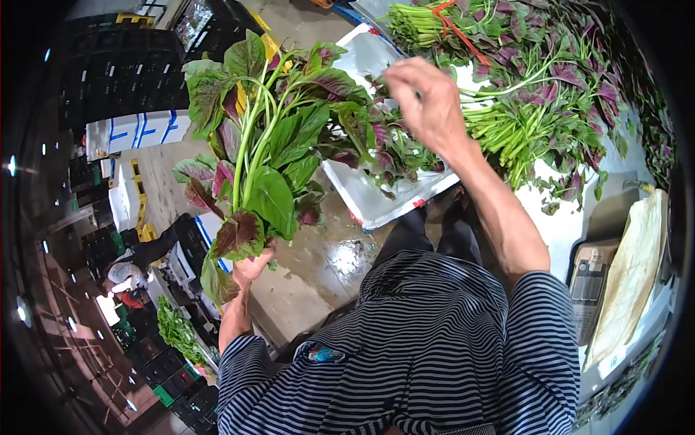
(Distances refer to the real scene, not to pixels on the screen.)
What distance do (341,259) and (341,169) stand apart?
89.0 centimetres

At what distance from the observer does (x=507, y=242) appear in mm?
222

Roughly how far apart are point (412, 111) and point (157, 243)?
3136 mm

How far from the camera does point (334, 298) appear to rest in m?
1.74

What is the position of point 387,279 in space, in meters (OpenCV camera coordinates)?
(0.087, 0.114, 0.419)

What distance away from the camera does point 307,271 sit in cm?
172.8

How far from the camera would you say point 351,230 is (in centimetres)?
147.2

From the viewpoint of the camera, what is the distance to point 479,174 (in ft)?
0.69

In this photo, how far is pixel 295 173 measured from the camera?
0.884 ft

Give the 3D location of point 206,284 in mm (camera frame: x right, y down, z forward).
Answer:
(-193, 90, 268)

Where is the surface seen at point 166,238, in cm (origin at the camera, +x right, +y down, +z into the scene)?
(-180.0, 18.2, 177.9)

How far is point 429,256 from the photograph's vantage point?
16.56 inches

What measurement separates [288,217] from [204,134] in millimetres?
146

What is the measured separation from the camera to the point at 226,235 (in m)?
0.22

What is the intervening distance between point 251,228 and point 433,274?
0.32 metres

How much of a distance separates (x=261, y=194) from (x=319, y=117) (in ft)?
0.40

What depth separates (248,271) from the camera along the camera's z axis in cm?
34.9
